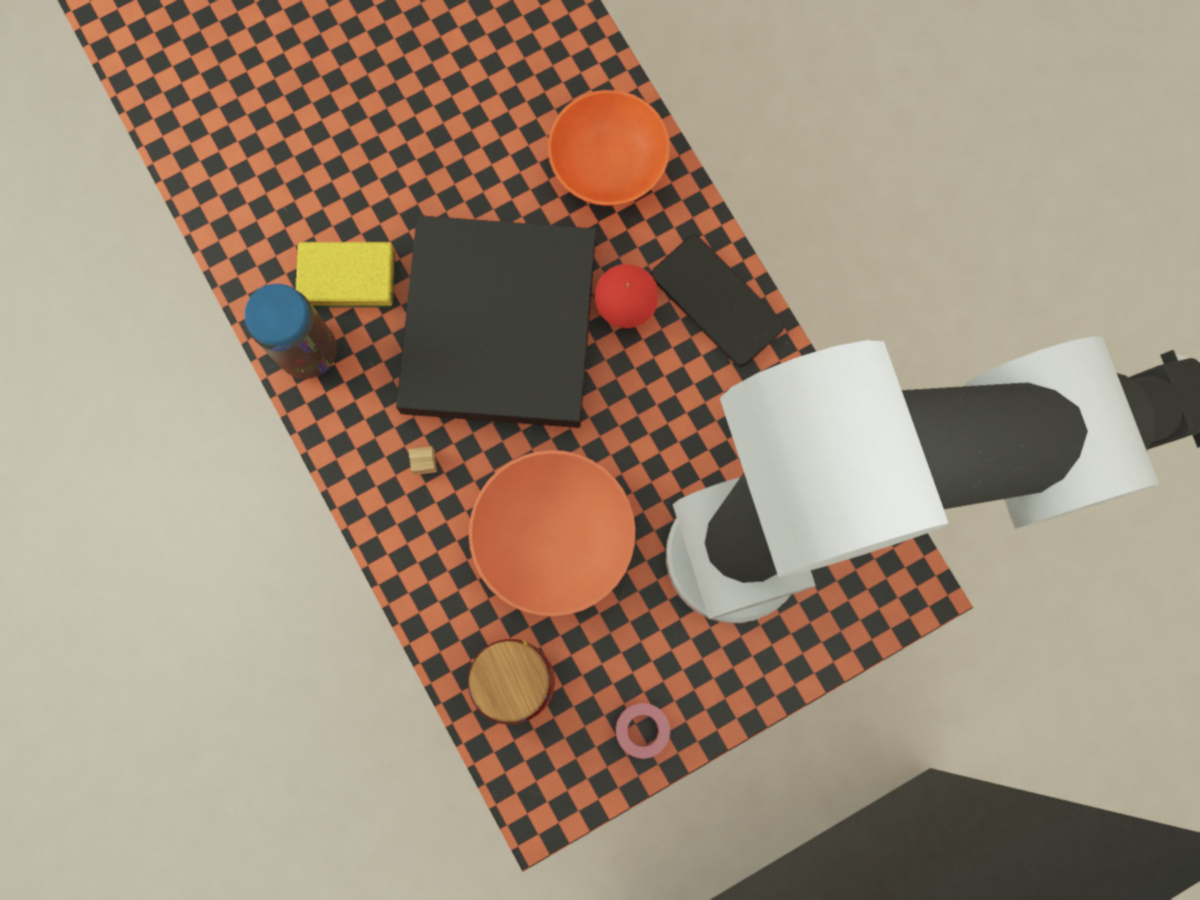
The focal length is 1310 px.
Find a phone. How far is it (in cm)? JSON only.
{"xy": [717, 300], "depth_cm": 142.3}
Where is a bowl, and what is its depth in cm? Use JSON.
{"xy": [552, 533], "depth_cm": 138.1}
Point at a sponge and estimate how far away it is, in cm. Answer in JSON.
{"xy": [346, 274], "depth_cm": 140.8}
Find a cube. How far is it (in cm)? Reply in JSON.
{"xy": [422, 460], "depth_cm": 137.5}
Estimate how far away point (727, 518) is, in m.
1.037
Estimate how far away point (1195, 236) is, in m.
2.214
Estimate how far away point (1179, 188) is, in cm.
222.9
